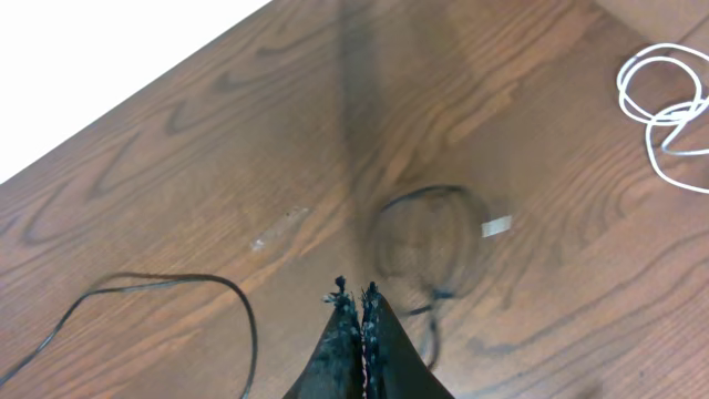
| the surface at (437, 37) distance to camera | 0.484 m |
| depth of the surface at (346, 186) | 0.440 m |
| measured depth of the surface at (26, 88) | 0.432 m |
